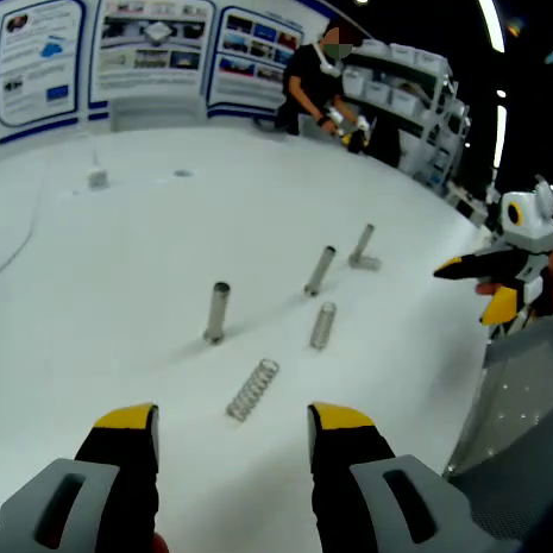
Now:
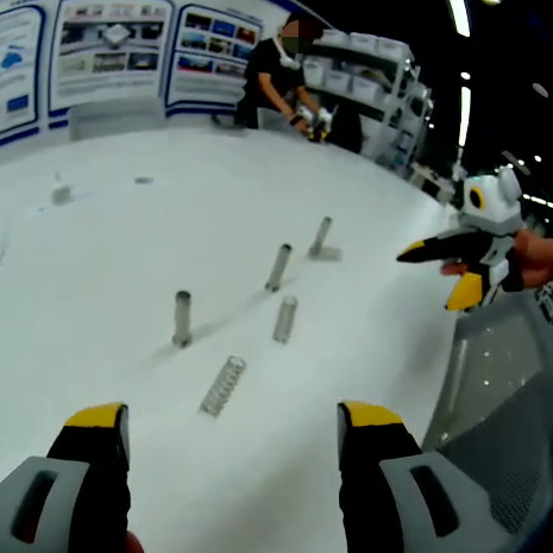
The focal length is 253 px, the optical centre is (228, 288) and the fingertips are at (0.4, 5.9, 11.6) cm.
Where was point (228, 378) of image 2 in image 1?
[259, 382]
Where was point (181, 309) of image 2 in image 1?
[217, 303]
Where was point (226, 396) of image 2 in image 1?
[254, 401]
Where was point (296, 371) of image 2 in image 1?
[329, 381]
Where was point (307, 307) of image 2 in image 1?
[344, 315]
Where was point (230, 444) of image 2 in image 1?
[254, 452]
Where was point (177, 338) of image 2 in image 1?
[209, 334]
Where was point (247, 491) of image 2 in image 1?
[272, 497]
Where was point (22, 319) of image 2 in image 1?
[45, 299]
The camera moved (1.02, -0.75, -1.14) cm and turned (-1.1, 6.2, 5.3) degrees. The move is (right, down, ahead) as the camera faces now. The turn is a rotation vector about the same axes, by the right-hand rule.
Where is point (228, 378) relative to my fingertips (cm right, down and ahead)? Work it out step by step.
Same point in image 1: (259, 382)
Lens distortion: too large to triangulate
Depth by eye ≈ 20.0 cm
Right of the camera ≈ 0.0 cm
Down from the camera ≈ 7.5 cm
From the fingertips = (right, down, depth) - fingertips = (0.0, 7.5, 20.0) - (0.4, 5.9, 11.6) = (-0.4, 1.6, 8.4) cm
Between the fingers? no
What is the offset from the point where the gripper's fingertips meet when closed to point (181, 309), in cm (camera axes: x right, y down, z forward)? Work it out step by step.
Same point in image 1: (217, 303)
Lens distortion: too large to triangulate
Depth by eye ≈ 18.1 cm
Right of the camera = (x - centre x) · depth / focal length = (181 - 228) · 18.1 / 253 = -3.4 cm
Down from the camera = (y - centre y) · depth / focal length = (309 - 288) · 18.1 / 253 = 1.5 cm
From the fingertips = (right, down, depth) - fingertips = (-3.4, 1.5, 18.1) - (0.4, 5.9, 11.6) = (-3.8, -4.4, 6.5) cm
Between the fingers? no
